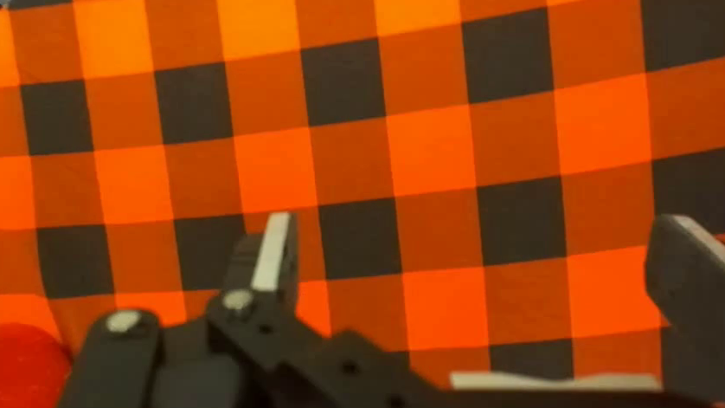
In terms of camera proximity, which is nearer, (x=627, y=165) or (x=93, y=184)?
(x=627, y=165)

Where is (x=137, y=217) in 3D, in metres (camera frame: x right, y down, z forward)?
(-0.127, 0.008, 0.355)

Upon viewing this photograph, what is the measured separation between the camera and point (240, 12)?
328 mm

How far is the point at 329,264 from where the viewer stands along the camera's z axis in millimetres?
339

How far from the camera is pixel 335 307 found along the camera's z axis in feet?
1.12

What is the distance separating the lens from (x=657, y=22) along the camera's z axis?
0.29 m

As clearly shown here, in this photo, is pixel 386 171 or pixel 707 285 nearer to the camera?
pixel 707 285

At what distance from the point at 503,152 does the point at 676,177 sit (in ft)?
0.26

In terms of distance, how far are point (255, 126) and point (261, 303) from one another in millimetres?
230

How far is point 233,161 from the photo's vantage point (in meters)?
0.34

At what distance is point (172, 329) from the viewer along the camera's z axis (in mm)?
115

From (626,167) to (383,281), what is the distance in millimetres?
132

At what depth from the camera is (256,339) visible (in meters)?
0.11

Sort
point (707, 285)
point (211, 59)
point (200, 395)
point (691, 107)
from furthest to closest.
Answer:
point (211, 59) → point (691, 107) → point (707, 285) → point (200, 395)

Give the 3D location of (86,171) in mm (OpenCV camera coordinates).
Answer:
(-157, -19, 357)

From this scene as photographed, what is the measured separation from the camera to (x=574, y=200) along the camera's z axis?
312 mm

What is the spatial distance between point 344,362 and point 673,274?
9.6 cm

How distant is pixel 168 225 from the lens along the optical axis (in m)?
0.35

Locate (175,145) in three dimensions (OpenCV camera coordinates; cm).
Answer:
(-10.3, -3.2, 34.5)

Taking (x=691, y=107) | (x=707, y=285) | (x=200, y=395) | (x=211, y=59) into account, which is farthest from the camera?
(x=211, y=59)

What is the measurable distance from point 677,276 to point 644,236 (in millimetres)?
171

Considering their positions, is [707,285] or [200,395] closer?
[200,395]

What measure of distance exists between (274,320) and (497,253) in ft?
0.74
